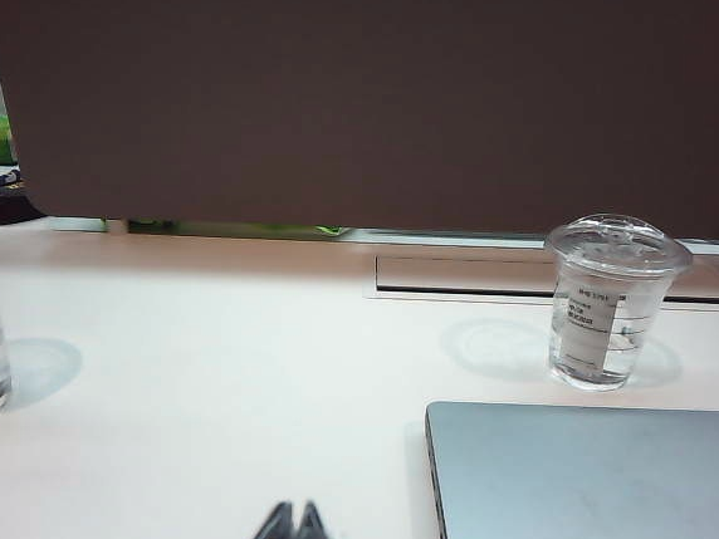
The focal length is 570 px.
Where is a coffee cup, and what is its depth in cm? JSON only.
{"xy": [612, 302], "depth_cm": 38.7}
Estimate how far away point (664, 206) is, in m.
0.66
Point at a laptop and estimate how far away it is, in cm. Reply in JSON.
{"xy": [593, 498], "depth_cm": 30.2}
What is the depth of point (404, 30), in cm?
57.8
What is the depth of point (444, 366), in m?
0.45
